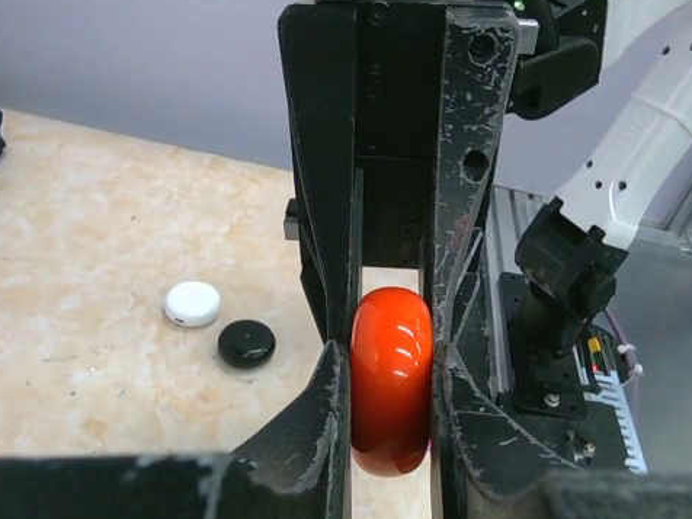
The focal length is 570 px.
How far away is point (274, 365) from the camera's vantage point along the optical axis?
0.500 meters

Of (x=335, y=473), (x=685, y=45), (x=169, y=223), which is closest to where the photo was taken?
(x=335, y=473)

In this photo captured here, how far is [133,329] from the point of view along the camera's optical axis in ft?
1.671

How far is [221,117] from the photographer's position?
2.676 feet

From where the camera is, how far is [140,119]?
0.836 metres

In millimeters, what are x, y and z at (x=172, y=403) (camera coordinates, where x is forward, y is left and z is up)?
(455, 136, -114)

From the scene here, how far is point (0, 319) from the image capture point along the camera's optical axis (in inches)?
19.56

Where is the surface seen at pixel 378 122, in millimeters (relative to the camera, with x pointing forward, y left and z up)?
(186, -11, 44)

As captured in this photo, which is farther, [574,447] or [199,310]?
[199,310]

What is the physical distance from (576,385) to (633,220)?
0.551 feet

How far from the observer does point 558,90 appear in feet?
0.905

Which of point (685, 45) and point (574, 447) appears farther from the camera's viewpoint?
point (574, 447)

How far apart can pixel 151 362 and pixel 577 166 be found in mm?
609

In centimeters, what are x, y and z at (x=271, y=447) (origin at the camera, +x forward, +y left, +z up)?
(8.3, 1.1, -2.7)

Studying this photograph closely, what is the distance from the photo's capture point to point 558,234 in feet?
1.553

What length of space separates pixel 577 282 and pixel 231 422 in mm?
308

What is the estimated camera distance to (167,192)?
0.681 meters

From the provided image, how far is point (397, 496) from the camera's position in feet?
1.368

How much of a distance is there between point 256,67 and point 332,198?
0.651m

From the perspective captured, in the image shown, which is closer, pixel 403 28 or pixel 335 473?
pixel 335 473

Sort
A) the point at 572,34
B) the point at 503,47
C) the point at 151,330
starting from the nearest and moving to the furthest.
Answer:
1. the point at 503,47
2. the point at 572,34
3. the point at 151,330

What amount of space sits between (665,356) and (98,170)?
67.8cm

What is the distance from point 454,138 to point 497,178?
0.678m
